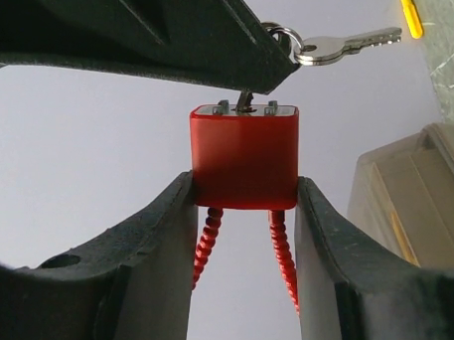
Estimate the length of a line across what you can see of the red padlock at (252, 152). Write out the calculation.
Physical size: about 3.2 cm
Endpoints: (192, 152), (297, 152)
Size in pixels = 297 - 192 = 105 px
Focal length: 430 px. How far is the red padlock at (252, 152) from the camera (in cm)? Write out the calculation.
Distance = focal length * physical size / size in pixels = 430 * 3.2 / 105 = 13.1 cm
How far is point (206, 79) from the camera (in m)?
0.126
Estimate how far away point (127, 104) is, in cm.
66.4
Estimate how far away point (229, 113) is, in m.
0.131
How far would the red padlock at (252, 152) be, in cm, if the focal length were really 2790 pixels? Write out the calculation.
Distance = focal length * physical size / size in pixels = 2790 * 3.2 / 105 = 85.0 cm
